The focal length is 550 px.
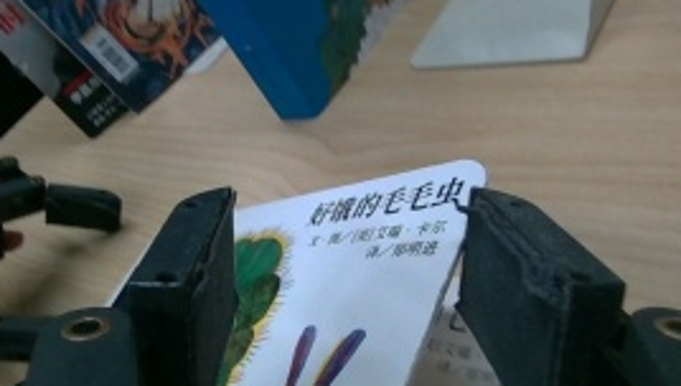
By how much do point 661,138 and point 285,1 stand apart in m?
0.17

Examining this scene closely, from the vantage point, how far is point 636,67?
0.674 feet

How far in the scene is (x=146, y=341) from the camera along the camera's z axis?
0.231 feet

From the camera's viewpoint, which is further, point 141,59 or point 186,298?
point 141,59

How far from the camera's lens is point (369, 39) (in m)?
0.30

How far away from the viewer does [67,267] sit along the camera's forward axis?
30.4 cm

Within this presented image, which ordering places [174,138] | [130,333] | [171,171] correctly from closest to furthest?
[130,333] < [171,171] < [174,138]

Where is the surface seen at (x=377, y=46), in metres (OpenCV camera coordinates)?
(0.020, -0.080, 0.305)

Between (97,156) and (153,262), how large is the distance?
35.3 centimetres

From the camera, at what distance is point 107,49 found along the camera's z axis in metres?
0.39

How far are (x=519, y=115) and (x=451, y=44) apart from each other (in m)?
0.07

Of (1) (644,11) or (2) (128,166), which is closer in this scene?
(1) (644,11)

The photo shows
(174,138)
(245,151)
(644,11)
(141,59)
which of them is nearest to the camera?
(644,11)

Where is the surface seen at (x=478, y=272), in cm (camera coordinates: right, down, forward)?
(2.4, 1.4, 9.8)

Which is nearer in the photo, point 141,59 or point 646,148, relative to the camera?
point 646,148

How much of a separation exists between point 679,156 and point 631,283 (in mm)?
47

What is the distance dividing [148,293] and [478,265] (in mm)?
56

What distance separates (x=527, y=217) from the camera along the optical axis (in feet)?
0.30

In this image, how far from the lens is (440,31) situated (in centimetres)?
28.2

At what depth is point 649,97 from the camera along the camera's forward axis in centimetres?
19.4

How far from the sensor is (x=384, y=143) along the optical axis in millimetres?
244

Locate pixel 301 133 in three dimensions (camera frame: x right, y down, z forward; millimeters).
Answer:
(-20, -30, 281)

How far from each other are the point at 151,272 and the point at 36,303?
0.27m
